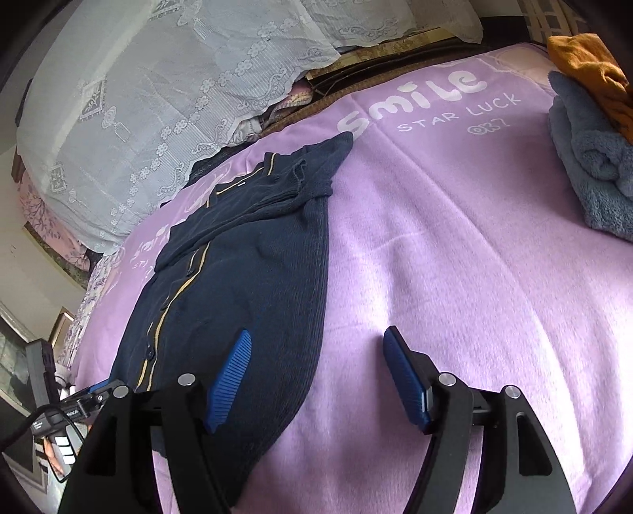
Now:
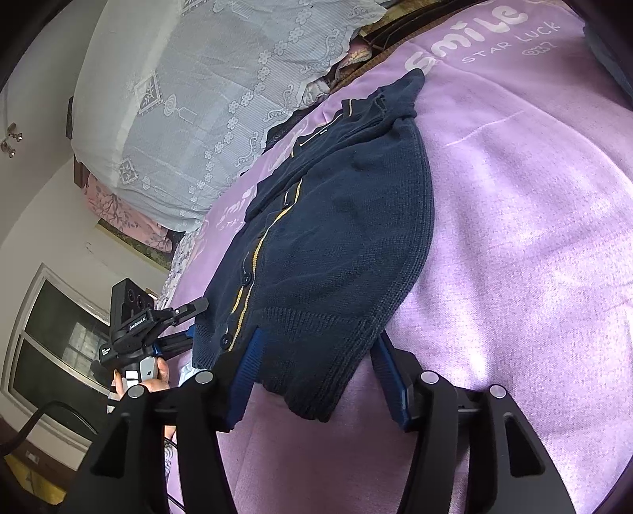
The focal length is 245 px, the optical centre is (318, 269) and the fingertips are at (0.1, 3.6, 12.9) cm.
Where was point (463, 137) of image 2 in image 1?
[372, 249]
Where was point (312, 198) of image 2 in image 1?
[214, 275]
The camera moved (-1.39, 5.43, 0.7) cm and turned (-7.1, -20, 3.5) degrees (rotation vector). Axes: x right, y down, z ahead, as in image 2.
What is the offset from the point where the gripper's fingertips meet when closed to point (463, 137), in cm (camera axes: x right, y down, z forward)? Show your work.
In image 1: (372, 249)
Lens distortion: too large to triangulate
Depth by eye ~ 13.0 cm
Right of the camera ~ 10.1 cm
Down from the camera ~ -9.2 cm
From the fingertips = (right, down, depth) - fingertips = (10.1, -9.2, 13.0) - (0.1, 3.6, 12.9) = (10.0, -12.8, 0.1) cm
Between the fingers? no
